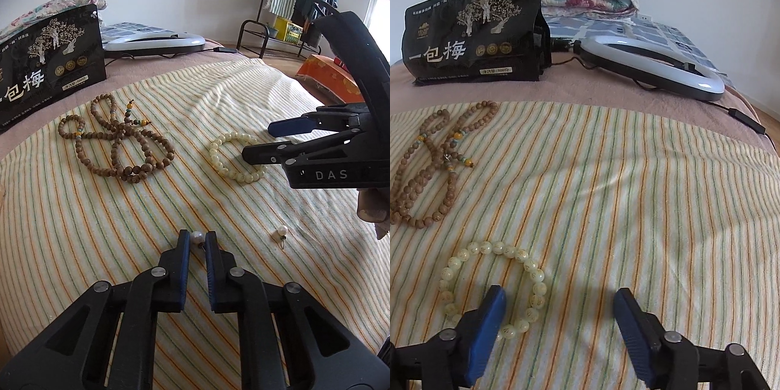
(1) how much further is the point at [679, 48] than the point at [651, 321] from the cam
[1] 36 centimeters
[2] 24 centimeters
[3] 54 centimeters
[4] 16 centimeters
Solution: 3
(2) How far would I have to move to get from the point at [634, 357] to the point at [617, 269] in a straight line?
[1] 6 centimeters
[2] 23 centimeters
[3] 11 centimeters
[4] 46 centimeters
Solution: 1
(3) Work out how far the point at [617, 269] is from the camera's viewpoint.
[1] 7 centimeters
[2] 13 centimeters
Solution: 2
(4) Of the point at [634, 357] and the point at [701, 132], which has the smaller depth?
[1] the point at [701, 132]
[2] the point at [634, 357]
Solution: 2
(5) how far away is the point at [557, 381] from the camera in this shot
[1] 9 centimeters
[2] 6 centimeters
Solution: 1
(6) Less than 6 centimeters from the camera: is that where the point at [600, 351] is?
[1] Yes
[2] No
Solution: 2
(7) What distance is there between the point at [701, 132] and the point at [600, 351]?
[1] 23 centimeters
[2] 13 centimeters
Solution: 1
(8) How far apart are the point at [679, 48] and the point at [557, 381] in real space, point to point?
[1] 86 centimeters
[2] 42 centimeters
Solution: 1
